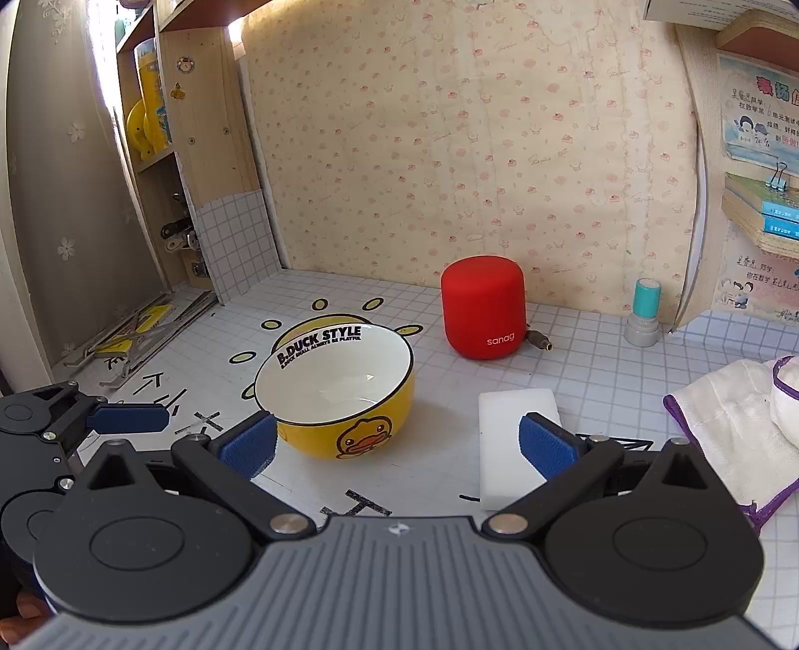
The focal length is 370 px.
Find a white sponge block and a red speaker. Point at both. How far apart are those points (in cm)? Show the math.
White sponge block: pixel (509, 477), depth: about 22.0 cm
Red speaker: pixel (484, 287), depth: about 30.9 cm
Difference in the image plane: about 12.9 cm
Depth difference = 30.9 - 22.0 = 8.9 cm
Distance = sqrt(difference in the image plane^2 + depth difference^2) = sqrt(12.9^2 + 8.9^2) = 15.7 cm
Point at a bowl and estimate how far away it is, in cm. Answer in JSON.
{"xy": [337, 387], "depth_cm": 30.7}
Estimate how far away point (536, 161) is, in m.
0.335
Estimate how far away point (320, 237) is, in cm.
55.8
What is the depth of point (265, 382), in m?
0.263
